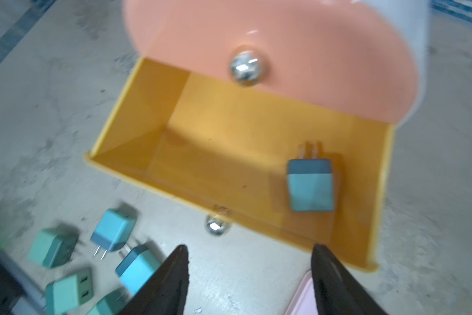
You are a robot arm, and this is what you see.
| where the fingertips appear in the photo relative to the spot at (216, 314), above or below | above |
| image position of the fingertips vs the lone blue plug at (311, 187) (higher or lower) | lower |
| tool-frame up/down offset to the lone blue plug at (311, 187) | down: 2.7 centimeters |
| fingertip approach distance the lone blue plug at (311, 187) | 8.7 centimeters |
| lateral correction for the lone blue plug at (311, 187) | right |
